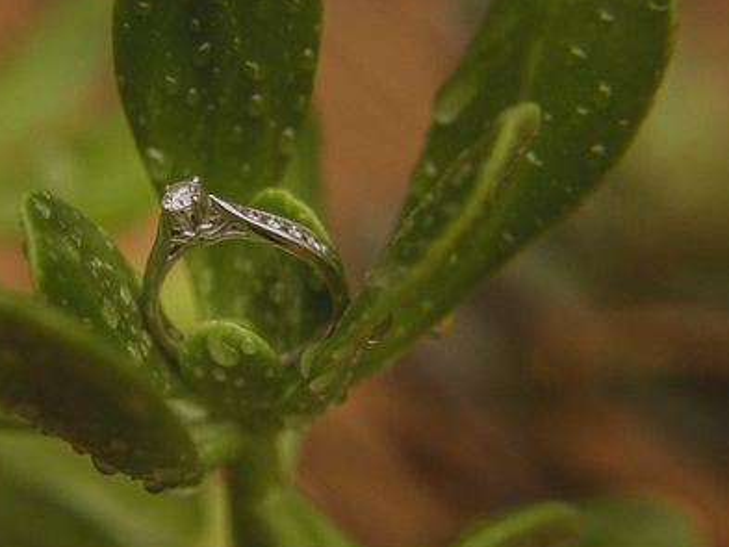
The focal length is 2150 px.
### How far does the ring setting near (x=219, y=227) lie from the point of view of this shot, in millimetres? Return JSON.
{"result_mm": 214}

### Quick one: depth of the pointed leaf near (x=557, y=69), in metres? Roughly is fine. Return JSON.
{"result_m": 0.23}

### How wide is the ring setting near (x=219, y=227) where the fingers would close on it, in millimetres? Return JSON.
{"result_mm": 18}

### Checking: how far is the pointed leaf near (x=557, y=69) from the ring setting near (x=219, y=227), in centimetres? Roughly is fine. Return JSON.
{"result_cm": 4}

